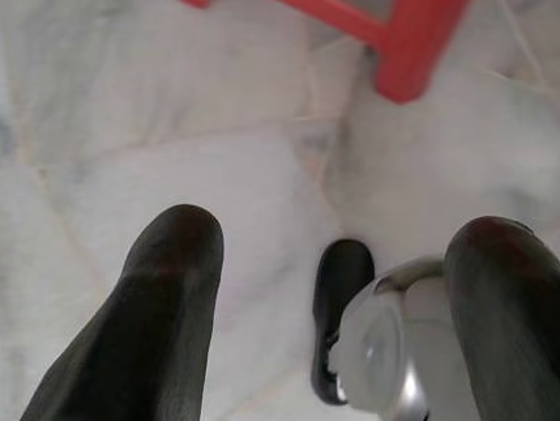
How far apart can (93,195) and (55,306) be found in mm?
144

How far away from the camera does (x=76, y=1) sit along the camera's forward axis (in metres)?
0.673

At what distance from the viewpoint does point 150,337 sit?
2.53 inches

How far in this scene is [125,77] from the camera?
665 mm

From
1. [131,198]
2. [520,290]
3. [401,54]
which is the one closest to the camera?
[520,290]

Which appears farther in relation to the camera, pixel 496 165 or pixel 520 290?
pixel 496 165

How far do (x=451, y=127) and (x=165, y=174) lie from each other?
35.8 centimetres

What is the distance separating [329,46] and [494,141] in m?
0.236

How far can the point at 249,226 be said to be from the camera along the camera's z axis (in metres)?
0.651

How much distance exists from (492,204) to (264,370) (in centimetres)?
34.8

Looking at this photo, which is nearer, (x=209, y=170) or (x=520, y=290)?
(x=520, y=290)

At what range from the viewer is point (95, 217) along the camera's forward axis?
658 mm

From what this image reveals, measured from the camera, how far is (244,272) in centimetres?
64.8

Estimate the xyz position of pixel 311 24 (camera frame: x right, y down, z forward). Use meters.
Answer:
(0.039, -0.231, 0.659)

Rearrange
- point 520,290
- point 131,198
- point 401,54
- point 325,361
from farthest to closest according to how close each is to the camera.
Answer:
point 131,198
point 325,361
point 401,54
point 520,290

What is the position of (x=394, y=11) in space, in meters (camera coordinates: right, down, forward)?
(0.105, -0.182, 0.482)

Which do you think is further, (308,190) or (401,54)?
(308,190)

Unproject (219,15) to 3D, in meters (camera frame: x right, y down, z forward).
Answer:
(-0.074, -0.242, 0.664)

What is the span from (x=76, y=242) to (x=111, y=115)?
0.162 meters

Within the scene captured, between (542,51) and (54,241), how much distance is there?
65.4cm

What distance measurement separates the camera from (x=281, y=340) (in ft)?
2.105

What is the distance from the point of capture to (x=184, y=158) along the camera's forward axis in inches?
25.88

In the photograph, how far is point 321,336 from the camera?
24.00 inches
